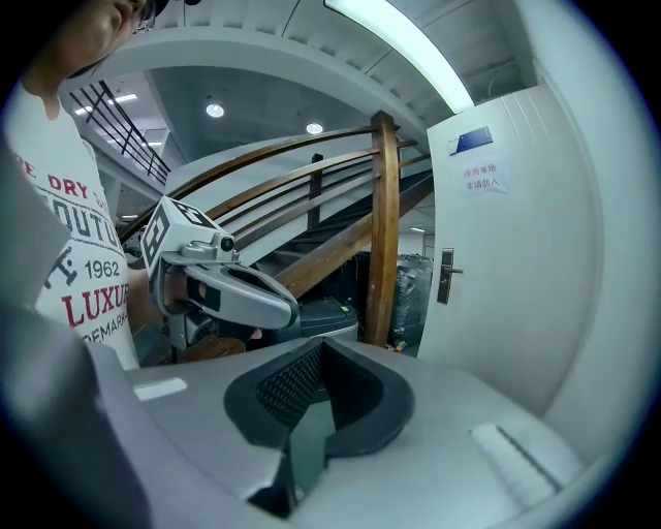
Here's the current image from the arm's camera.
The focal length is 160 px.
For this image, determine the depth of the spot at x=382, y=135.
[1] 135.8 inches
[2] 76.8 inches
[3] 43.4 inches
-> [3]
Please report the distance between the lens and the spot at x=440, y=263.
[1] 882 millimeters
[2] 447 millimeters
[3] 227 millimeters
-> [1]
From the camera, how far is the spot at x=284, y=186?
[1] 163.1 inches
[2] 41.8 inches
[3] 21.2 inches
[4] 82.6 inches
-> [4]
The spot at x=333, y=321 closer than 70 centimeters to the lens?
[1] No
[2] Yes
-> [1]
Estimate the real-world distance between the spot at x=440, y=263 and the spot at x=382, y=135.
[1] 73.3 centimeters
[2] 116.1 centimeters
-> [2]
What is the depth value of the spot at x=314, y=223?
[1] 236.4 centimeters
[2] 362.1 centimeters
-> [1]
